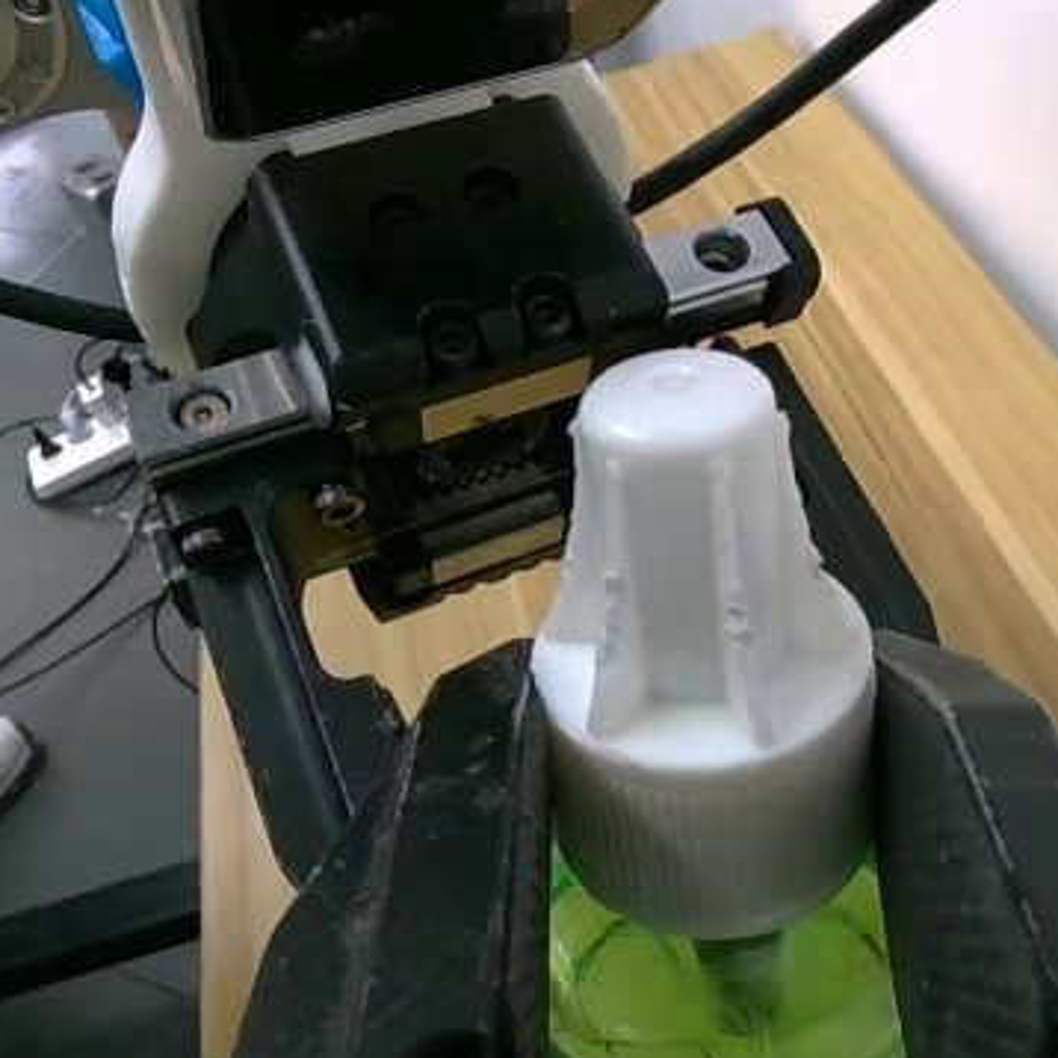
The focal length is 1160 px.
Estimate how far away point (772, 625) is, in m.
0.081
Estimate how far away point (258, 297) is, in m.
0.129
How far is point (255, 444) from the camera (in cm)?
12.3
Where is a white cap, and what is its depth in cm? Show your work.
Pixel: (701, 657)
Edge pixels: (703, 353), (703, 935)
Span in pixels = 935 − 353 = 582 px
True span ≈ 4.4 cm
Depth = focal length × true span / span in pixels = 1160 × 4.4 / 582 = 8.8 cm
